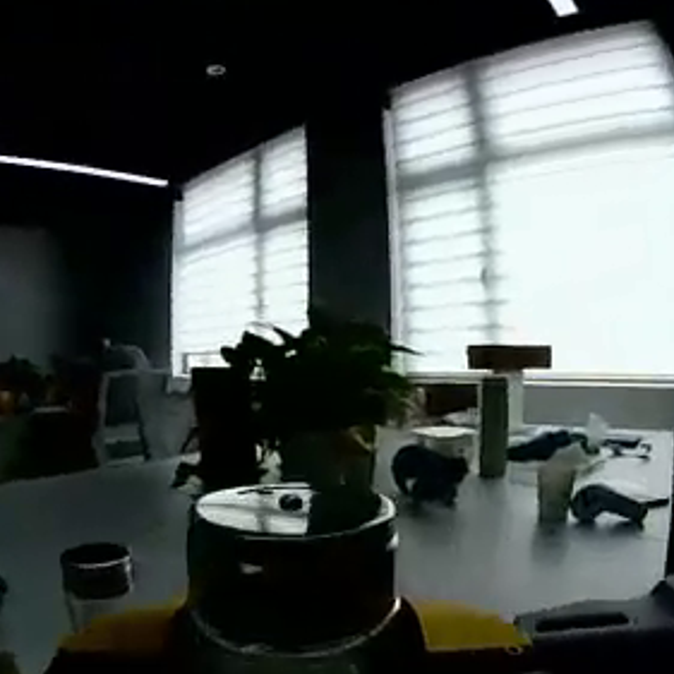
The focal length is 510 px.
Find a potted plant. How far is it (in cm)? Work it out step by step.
Location: (327, 387)
Edge pixels: (254, 431), (394, 372)
Apparent span = sqrt((394 - 254)^2 + (431 - 372)^2) = 152 px
Physical span: about 29.5 cm
Depth = focal length * physical span / apparent span = 510 * 29.5 / 152 = 99.0 cm
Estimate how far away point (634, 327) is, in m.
1.821
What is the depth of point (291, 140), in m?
3.208
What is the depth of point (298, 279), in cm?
321.1
